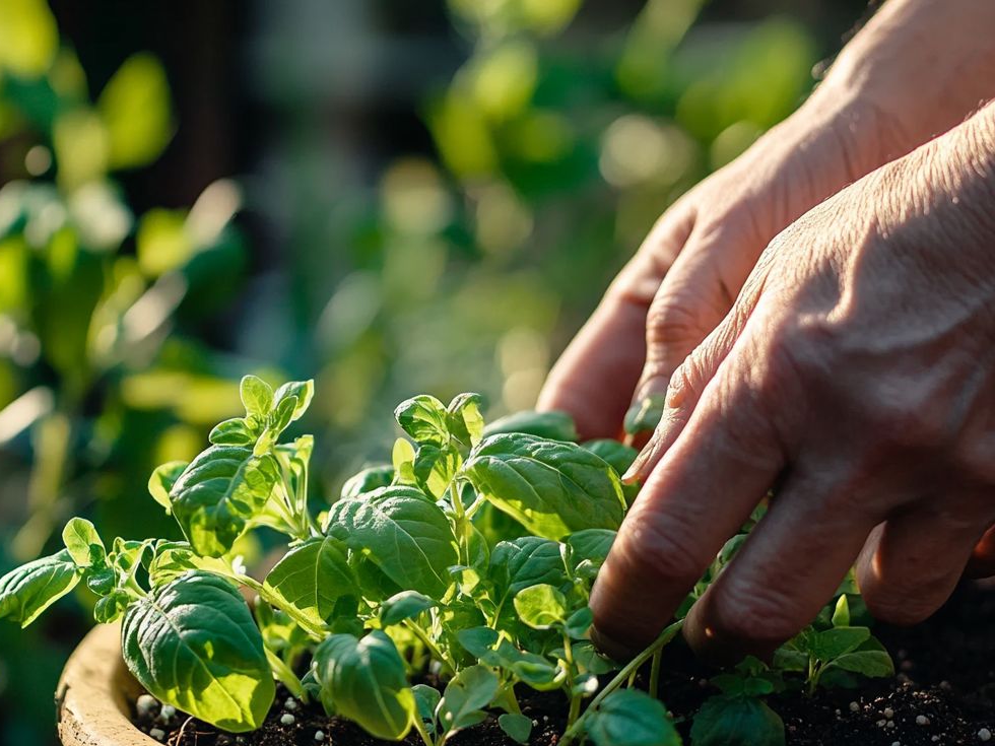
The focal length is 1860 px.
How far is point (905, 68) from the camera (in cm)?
68.1
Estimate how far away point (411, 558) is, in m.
0.53
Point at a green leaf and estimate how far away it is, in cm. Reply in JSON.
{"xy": [546, 484], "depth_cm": 55.0}
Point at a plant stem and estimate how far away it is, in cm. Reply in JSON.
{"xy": [610, 689], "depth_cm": 55.2}
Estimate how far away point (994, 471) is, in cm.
51.4
